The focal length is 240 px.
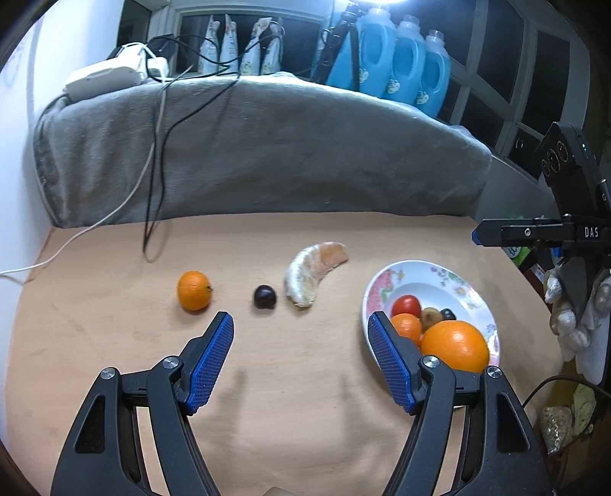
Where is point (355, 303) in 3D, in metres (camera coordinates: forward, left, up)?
(0.247, -0.058, -0.054)

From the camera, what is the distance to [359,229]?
13.76 inches

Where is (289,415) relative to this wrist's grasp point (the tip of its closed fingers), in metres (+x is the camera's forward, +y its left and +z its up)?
(0.021, 0.009, -0.090)

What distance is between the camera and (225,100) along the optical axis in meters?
0.21

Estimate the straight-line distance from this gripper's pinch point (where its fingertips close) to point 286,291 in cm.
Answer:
11.5

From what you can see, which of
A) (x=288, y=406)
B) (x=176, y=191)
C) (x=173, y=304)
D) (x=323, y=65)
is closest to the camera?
(x=288, y=406)

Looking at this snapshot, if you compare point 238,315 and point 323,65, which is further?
point 323,65

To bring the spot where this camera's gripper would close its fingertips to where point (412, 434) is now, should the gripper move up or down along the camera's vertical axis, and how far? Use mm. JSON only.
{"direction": "down", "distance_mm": 16}

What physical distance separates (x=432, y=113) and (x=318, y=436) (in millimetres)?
751

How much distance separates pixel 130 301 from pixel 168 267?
6.1 cm

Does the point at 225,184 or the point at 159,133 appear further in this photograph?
the point at 225,184

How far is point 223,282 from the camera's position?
23.8 centimetres

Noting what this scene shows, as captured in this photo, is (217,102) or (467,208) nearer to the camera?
(217,102)

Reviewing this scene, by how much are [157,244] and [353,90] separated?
41.6 centimetres

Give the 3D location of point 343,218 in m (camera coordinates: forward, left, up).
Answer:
(0.364, -0.066, 0.057)

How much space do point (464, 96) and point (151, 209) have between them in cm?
164.7

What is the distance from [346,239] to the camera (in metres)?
0.33

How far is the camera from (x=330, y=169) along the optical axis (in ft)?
1.03

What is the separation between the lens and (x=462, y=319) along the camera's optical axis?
0.23 metres

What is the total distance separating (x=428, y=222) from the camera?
408 mm

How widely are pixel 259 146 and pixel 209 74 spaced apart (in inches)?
4.82

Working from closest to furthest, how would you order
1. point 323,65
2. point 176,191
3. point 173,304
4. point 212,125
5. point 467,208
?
point 173,304 < point 212,125 < point 176,191 < point 323,65 < point 467,208

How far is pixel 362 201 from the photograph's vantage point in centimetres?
37.2

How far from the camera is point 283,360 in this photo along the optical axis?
0.617 ft

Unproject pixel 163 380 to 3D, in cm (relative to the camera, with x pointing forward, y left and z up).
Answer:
(6.2, 4.7, -4.3)

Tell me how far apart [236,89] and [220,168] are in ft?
0.34

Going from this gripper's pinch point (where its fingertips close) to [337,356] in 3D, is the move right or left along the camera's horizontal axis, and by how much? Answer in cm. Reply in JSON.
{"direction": "right", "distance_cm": 3.3}
